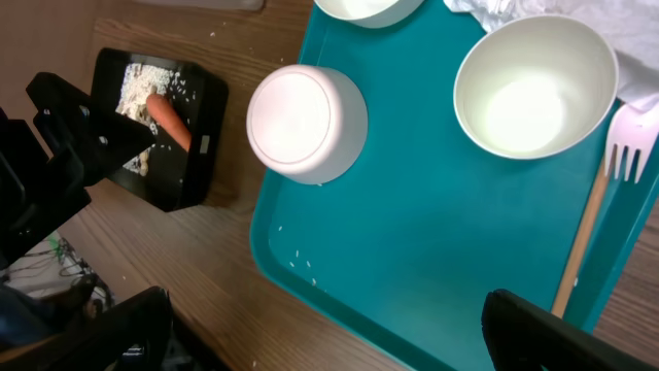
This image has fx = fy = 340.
To line the gripper up with the cup located at 307,116, it needs to move 1.8 centimeters left.
The gripper's remaining advance to be level with the teal tray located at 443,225 is 16.9 centimeters.
The gripper's remaining advance to be level with the cup located at 307,116 is 21.2 centimeters.
Using the gripper's own axes, the move from the fingertips to the bowl located at 536,81 is 14.3 centimeters right, 4.0 centimeters up and 16.5 centimeters forward.
Measured left/right from the fingertips, the teal tray sits 9.7 centimeters right.
The up/down offset of the cup located at 307,116 from the tool axis, in the tool frame, is 0.4 centimeters up.
